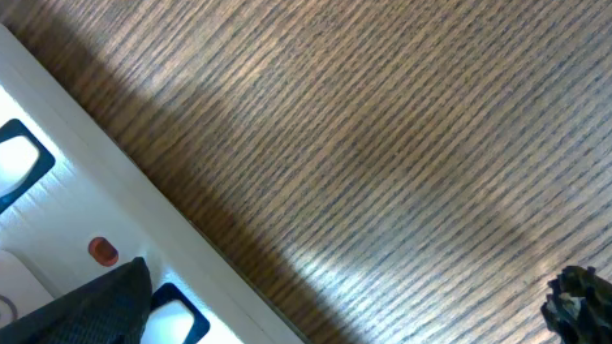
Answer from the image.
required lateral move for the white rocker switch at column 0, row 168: left
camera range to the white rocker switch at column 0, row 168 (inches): 4
